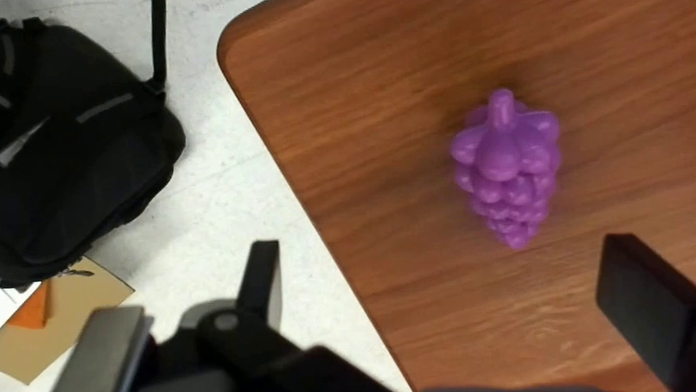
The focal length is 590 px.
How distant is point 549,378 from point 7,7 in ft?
3.560

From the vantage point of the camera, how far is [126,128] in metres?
0.944

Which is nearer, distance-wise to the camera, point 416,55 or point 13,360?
point 416,55

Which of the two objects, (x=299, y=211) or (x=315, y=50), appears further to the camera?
(x=299, y=211)

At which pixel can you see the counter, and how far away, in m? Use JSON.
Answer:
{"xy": [348, 110], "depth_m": 0.261}

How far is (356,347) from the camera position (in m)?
1.285

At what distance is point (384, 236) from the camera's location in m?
0.289

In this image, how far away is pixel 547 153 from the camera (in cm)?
21.6

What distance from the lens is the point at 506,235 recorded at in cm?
25.7

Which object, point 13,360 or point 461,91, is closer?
point 461,91

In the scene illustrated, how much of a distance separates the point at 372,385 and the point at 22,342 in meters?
1.338

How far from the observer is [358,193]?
0.280 metres

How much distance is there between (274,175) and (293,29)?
2.849 feet

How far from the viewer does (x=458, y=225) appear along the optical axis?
0.923 feet

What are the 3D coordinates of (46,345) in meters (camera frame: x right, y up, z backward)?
(-0.624, -0.309, -1.212)

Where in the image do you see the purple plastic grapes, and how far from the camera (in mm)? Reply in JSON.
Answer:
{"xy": [505, 163], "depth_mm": 215}

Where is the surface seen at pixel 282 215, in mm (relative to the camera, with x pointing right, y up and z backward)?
(-128, -38, -1146)

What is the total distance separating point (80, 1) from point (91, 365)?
1064 mm

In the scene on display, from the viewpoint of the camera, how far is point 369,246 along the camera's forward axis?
0.961 ft
